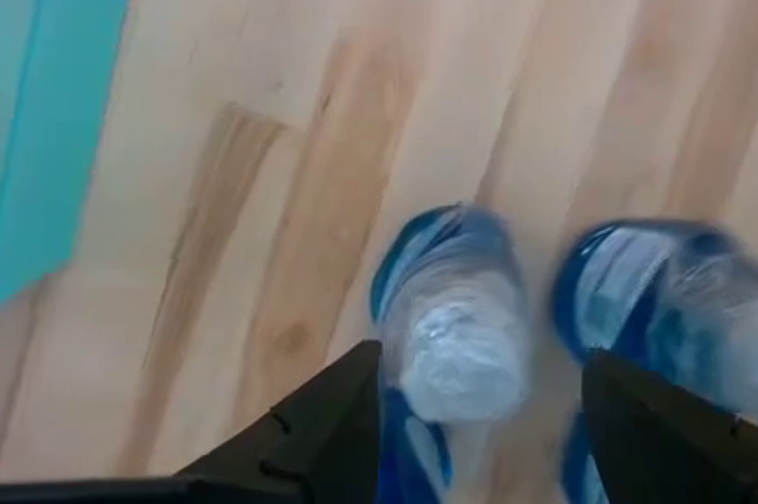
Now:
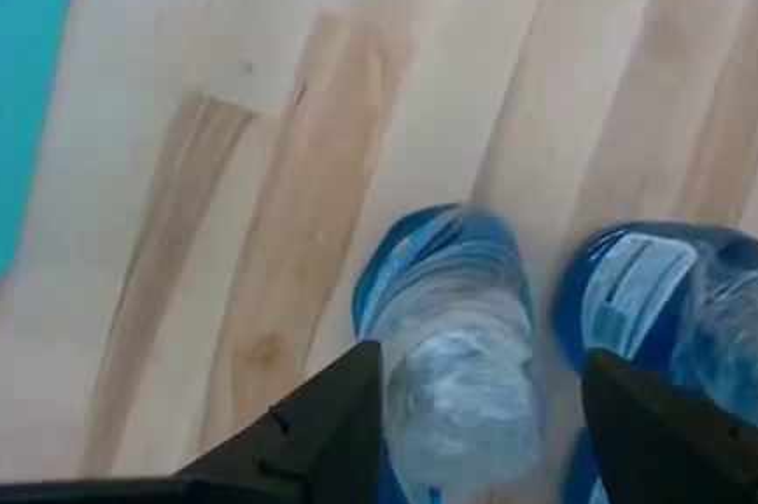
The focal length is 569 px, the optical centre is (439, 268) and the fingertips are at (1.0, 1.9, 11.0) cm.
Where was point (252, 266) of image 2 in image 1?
[281, 261]
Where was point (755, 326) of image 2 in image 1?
[714, 300]
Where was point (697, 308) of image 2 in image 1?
[669, 289]
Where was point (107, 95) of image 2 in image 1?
[152, 110]
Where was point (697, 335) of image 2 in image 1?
[668, 311]
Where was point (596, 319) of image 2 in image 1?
[588, 305]
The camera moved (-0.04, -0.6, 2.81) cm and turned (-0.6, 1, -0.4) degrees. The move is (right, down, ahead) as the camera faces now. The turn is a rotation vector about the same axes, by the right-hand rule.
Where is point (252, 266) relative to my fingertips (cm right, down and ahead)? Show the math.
In image 1: (281, 261)
Lens distortion: small
With the camera's turn undone = (281, 261) rotated by (0.6, -1, 0.4) degrees = (270, 254)
Shift in x = 270 − 252 = 18 px
Pixels from centre = 270 − 439 = -169 px
Depth = (focal length × move right − pixels from centre × move ahead) ÷ shift = (569 × (-0.04) − (-169) × 2.81) ÷ 18 = (-22.76 − (-474.89)) ÷ 18 = 452.13 ÷ 18 = 25.1 cm
Right of the camera = (x − centre x) × depth ÷ focal length = (252 − 439) × 25.1 ÷ 569 = -8.2 cm
Down from the camera = (y − centre y) × depth ÷ focal length = (266 − 268) × 25.1 ÷ 569 = -0.1 cm
Offset = (right, down, depth) − fingertips = (-8.2, -0.1, 25.1) − (1.0, 1.9, 11.0) = (-9.2, -2.0, 14.1) cm
Would the fingertips close on that exact spot? no
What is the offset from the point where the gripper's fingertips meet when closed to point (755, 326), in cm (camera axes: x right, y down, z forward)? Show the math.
In image 1: (714, 300)
Lens distortion: small
With the camera's turn undone = (714, 300) rotated by (0.6, -1, 0.4) degrees = (701, 296)
Shift in x = 701 − 755 = -54 px
Pixels from centre = 701 − 439 = 262 px
Depth = (focal length × move right − pixels from centre × move ahead) ÷ shift = (569 × (-0.04) − 262 × 2.81) ÷ (-54) = (-22.76 − 736.22) ÷ (-54) = -758.98 ÷ (-54) = 14.1 cm
Right of the camera = (x − centre x) × depth ÷ focal length = (755 − 439) × 14.1 ÷ 569 = 7.8 cm
Down from the camera = (y − centre y) × depth ÷ focal length = (326 − 268) × 14.1 ÷ 569 = 1.4 cm
Offset = (right, down, depth) − fingertips = (7.8, 1.4, 14.1) − (1.0, 1.9, 11.0) = (6.8, -0.5, 3.1) cm
Would the fingertips close on that exact spot? no
